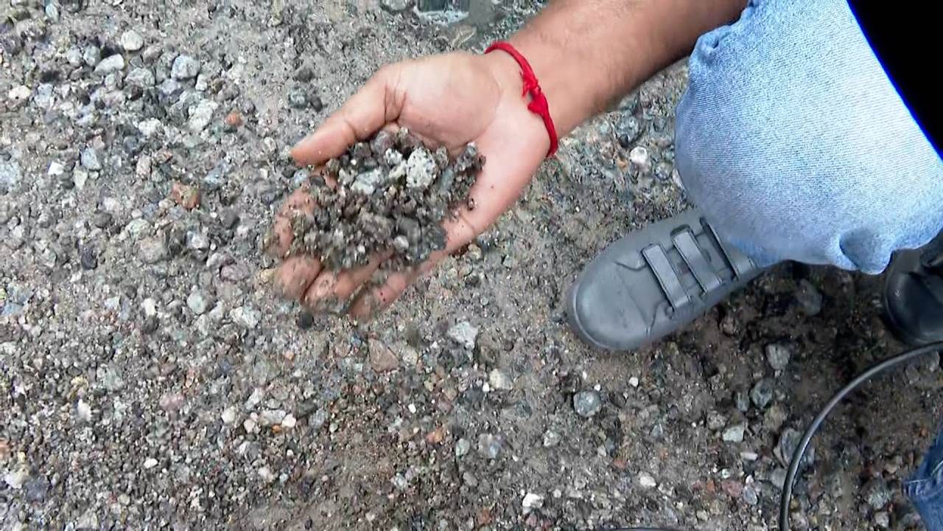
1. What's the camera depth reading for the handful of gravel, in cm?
57.9
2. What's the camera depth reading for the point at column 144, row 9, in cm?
70.9
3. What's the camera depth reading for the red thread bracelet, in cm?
63.5
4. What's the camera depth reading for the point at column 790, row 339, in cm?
68.3
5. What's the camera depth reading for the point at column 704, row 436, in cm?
66.1
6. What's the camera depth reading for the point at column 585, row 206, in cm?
70.2
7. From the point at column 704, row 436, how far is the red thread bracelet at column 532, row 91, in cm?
21.6
